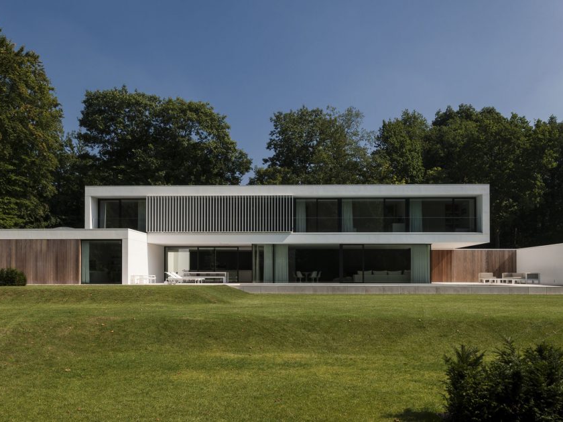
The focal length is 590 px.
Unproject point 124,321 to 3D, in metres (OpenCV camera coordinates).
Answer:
(-3.47, 2.46, 13.15)

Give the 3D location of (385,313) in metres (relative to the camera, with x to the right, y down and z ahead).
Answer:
(2.53, 2.50, 14.42)

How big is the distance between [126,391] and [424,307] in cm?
998

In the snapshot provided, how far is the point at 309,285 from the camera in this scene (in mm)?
26847

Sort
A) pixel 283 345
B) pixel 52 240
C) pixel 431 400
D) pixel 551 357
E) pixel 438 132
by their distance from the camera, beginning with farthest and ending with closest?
pixel 438 132 > pixel 52 240 > pixel 283 345 > pixel 431 400 > pixel 551 357

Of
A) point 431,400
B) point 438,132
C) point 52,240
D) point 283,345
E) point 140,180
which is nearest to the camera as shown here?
point 431,400

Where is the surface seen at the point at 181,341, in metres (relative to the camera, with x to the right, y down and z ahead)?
(-2.07, 2.69, 12.23)

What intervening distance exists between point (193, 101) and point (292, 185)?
18.8m

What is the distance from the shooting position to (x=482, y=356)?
7.36 meters

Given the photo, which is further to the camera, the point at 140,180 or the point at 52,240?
the point at 140,180

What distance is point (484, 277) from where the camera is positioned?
111ft

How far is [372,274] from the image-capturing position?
3162 cm

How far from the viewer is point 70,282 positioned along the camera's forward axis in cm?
2740

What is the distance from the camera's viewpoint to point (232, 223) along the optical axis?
102 ft

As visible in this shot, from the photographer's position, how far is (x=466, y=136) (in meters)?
49.0

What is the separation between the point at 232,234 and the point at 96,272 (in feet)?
23.2

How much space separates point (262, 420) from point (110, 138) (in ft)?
135

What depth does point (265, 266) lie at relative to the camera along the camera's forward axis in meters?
31.2

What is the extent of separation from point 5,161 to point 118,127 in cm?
911

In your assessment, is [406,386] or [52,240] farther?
[52,240]

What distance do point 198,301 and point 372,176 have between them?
107 feet

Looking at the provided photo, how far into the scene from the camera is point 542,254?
102 ft

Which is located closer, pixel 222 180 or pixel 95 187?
pixel 95 187
